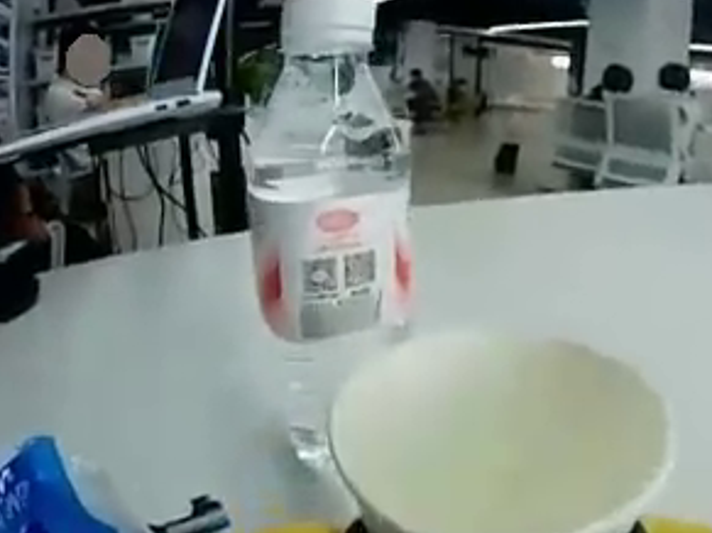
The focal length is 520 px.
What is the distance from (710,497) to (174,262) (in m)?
0.457

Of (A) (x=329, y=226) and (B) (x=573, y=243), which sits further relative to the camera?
(B) (x=573, y=243)

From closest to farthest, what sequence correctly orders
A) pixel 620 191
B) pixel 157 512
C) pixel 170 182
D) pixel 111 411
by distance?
pixel 157 512 < pixel 111 411 < pixel 620 191 < pixel 170 182

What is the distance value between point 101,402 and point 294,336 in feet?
0.519

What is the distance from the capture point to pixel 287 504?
0.189 metres

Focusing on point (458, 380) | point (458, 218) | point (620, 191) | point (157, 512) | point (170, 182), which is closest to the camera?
point (458, 380)

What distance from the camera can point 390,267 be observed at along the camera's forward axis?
17.6 cm

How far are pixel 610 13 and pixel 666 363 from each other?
5261mm

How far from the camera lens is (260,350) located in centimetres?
31.0

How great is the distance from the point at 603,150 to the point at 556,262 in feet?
9.123

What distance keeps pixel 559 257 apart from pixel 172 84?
1.708 ft

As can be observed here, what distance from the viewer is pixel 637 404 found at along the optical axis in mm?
91

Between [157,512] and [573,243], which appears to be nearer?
[157,512]

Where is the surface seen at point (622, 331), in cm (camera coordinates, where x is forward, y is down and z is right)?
(30.0, 4.2, 17.0)

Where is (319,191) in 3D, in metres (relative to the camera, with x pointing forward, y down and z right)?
(0.165, -0.024, -0.012)

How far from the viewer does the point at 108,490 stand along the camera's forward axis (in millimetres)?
110

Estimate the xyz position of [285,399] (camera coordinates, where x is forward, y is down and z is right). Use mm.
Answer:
(260, 67, -38)

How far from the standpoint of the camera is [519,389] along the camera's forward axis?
0.353 ft

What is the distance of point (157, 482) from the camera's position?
0.663 feet

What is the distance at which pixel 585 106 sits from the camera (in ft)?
9.534

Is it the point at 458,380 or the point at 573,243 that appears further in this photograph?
the point at 573,243

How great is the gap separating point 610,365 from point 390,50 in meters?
5.413

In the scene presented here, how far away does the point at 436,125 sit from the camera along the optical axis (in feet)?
16.442
